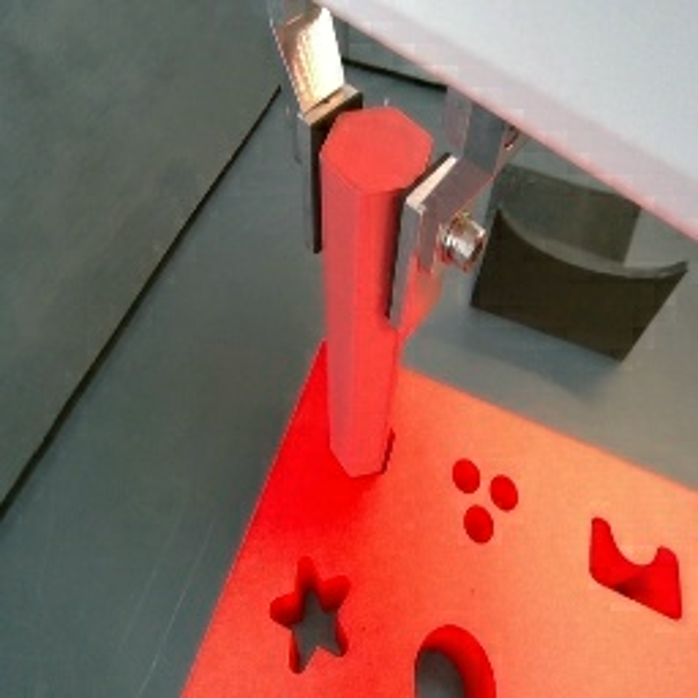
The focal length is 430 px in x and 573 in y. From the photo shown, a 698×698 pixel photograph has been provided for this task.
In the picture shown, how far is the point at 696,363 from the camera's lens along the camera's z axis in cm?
32.2

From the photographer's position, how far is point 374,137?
4.76 inches

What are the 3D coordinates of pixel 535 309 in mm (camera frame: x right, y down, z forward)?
(148, -24, 322)

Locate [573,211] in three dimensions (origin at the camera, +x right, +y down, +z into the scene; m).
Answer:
(0.199, -0.090, 0.362)

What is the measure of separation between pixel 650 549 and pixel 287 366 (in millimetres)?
231

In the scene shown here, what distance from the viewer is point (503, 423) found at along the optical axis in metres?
0.241

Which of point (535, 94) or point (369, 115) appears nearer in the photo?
point (535, 94)

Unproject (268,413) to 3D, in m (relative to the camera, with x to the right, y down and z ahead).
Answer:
(-0.051, 0.032, 0.300)

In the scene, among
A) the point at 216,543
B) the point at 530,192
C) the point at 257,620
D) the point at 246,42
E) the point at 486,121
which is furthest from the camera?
the point at 246,42

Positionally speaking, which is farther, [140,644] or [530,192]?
[530,192]

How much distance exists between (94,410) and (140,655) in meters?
0.133

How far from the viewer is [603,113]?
0.063 metres

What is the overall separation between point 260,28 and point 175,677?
46.6cm

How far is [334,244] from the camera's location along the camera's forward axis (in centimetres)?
13.2

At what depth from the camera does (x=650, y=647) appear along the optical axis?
191 mm

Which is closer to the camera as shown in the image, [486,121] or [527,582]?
[486,121]

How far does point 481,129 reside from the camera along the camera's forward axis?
10.0 cm

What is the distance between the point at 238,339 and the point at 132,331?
0.084m

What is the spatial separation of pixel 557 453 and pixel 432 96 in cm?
36.4

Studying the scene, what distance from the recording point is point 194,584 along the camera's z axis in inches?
9.77

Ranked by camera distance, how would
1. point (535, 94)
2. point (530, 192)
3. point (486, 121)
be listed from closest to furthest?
point (535, 94), point (486, 121), point (530, 192)

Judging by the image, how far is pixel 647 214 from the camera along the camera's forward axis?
0.398 m

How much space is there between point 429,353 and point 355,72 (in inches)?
12.58
